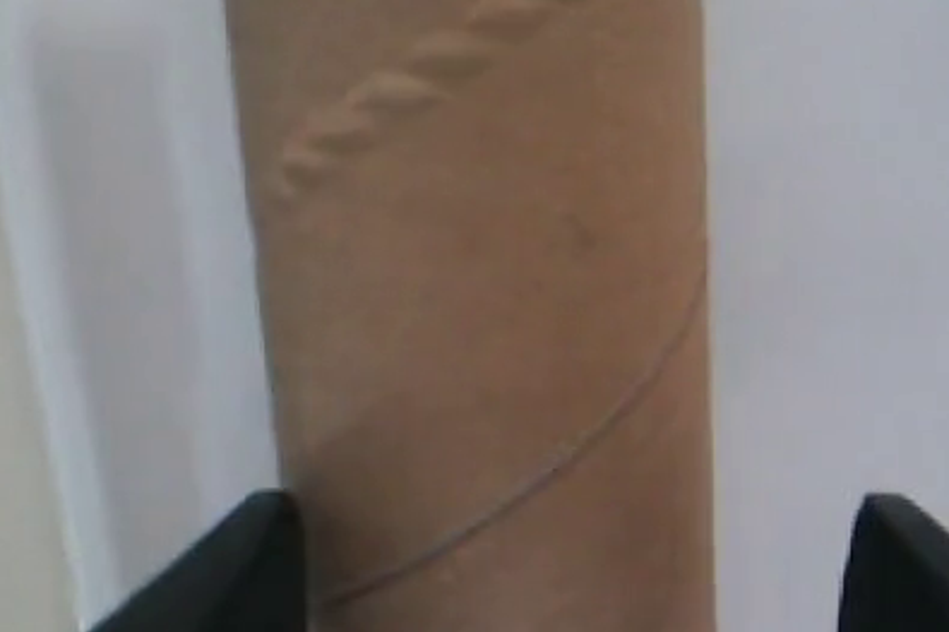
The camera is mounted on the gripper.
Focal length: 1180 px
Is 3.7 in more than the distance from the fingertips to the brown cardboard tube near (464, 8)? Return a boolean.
True
